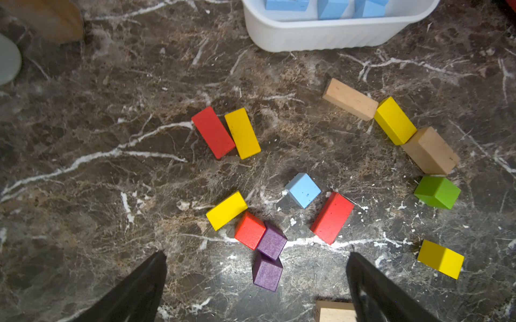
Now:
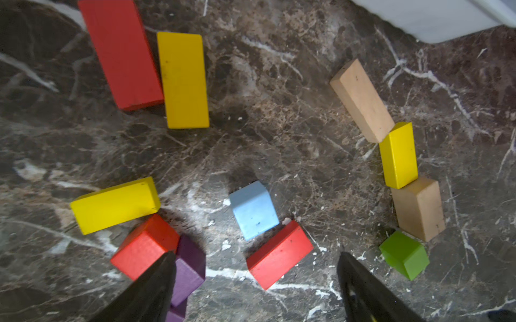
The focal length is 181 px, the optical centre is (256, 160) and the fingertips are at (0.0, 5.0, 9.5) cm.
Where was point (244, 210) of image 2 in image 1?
[296, 188]
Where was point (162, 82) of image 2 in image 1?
[232, 137]
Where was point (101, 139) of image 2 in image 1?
[210, 178]
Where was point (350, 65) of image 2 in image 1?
[330, 83]
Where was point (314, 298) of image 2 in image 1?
[375, 250]
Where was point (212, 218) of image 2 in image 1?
[279, 206]
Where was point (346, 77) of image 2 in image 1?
[330, 90]
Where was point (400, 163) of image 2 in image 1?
[397, 126]
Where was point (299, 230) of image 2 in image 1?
[339, 196]
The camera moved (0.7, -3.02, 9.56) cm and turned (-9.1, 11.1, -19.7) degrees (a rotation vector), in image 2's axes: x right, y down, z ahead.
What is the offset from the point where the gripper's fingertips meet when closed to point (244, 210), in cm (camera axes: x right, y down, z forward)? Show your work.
Match in image 1: (296, 188)
Lens distortion: small
Without the rotation = (296, 188) rotated by (9.1, -11.1, 19.7) degrees = (254, 165)
Shift in y = 165 - 210 = -45 px
Pixels from centre = 165 - 160 = 5 px
Depth = (focal length × move down - pixels from centre × move ahead) / shift = (181 × (-3.02) - 5 × 9.56) / (-45) = (-546.62 - 47.8) / (-45) = -594.42 / (-45) = 13.2 cm
Right of the camera ≈ -0.9 cm
Down from the camera ≈ 3.4 cm
From the fingertips = (right, down, depth) - fingertips = (-0.9, 3.4, 13.2) - (0.0, 5.0, 9.5) = (-0.9, -1.6, 3.7) cm
Between the fingers? no
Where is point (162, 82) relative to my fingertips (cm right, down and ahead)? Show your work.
Match in image 1: (232, 137)
Lens distortion: small
Without the rotation = (232, 137) rotated by (9.1, -11.1, 19.7) degrees = (209, 92)
Shift in x = 209 - 162 = 47 px
Pixels from centre = 209 - 256 = -47 px
Depth = (focal length × move right - pixels from centre × move ahead) / shift = (181 × 0.7 - (-47) × 9.56) / 47 = (126.7 - (-449.32)) / 47 = 576.02 / 47 = 12.3 cm
Right of the camera ≈ -6.4 cm
Down from the camera ≈ -5.0 cm
From the fingertips = (right, down, depth) - fingertips = (-6.4, -5.0, 12.3) - (0.0, 5.0, 9.5) = (-6.4, -10.0, 2.8) cm
Between the fingers? no
